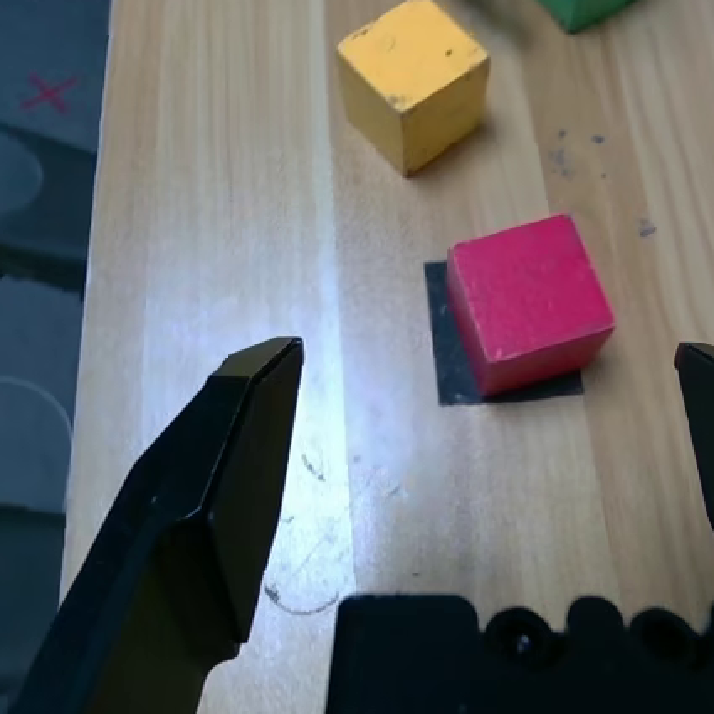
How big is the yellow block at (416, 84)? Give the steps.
Actual size ≈ 5.3 cm
Edge pixels: (363, 29), (465, 135)
Apparent size = √((465 − 363)² + (135 − 29)²) = 147 px
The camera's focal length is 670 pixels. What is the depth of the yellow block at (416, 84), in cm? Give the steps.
Depth = focal length × actual size ÷ apparent size = 670 × 5.3 ÷ 147 = 24.2 cm
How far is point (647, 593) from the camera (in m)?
0.197
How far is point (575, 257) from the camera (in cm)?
19.8
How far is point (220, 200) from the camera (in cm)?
24.6
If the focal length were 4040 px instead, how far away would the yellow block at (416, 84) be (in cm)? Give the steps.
Depth = focal length × actual size ÷ apparent size = 4040 × 5.3 ÷ 147 = 145.7 cm
